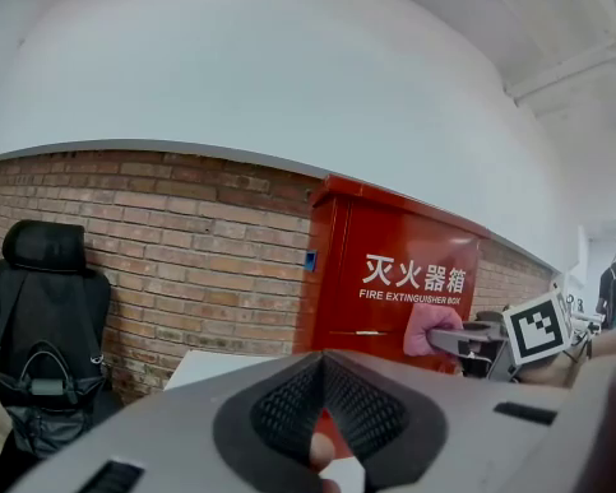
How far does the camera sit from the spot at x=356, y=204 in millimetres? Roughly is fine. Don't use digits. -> Two hundred sixty-nine millimetres
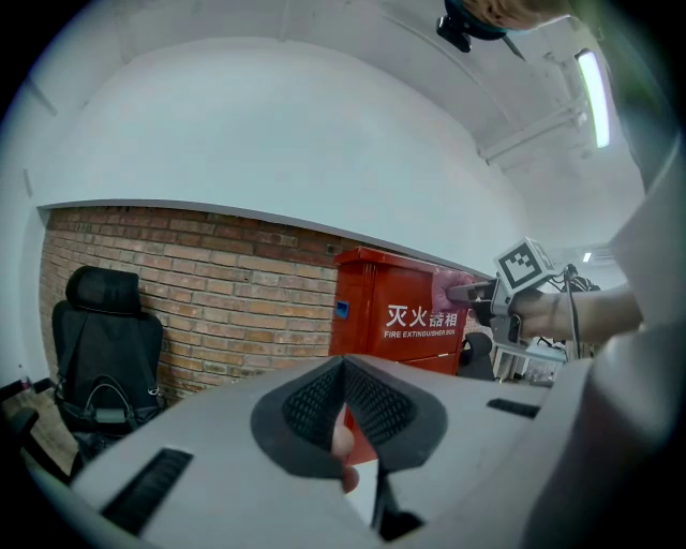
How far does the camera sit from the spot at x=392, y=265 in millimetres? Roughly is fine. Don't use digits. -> Three hundred eight millimetres
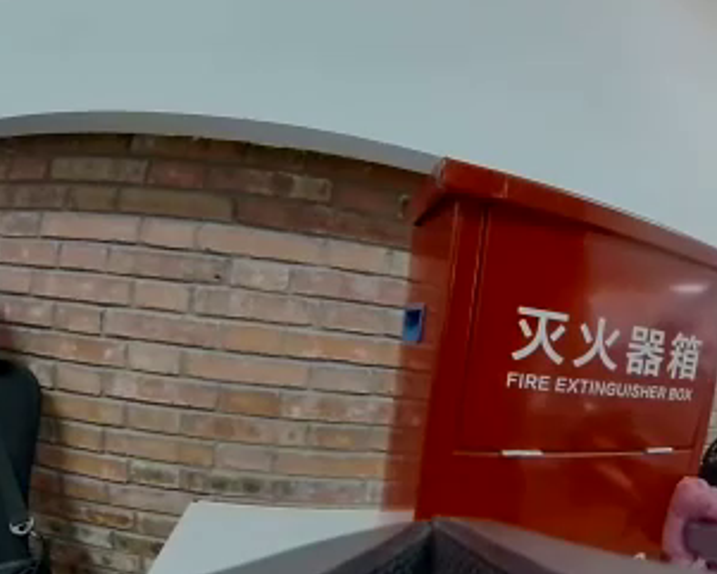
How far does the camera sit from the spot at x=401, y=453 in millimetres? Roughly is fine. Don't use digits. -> Three hundred thirty-two millimetres
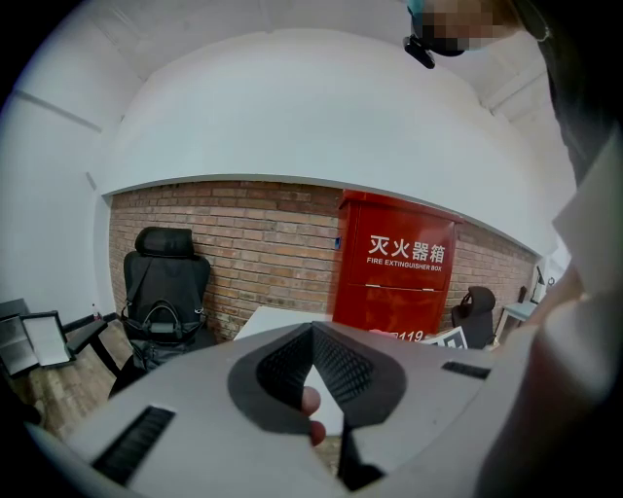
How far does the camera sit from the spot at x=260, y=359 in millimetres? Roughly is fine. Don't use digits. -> Fifty-nine millimetres
